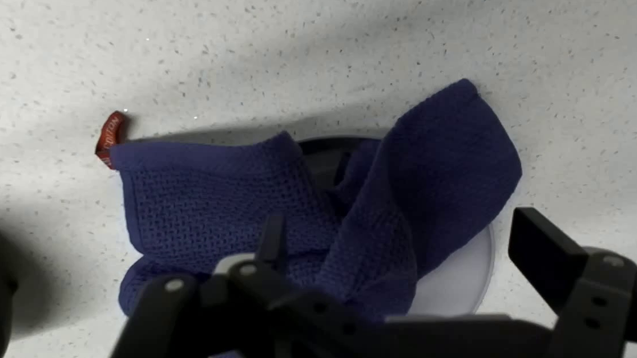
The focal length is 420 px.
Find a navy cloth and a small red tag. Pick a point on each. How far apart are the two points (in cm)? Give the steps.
Navy cloth: pixel (376, 228), depth ≈ 22.5 cm
Small red tag: pixel (109, 130), depth ≈ 25.6 cm
Gap in the image plane ≈ 16.9 cm
Depth gap = 25.6 − 22.5 = 3.1 cm
Straight-line distance = √(gap in the image plane² + depth gap²) = √(16.9² + 3.1²) = 17.2 cm
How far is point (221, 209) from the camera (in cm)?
24.7
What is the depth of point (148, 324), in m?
0.091
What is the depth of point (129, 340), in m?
0.086
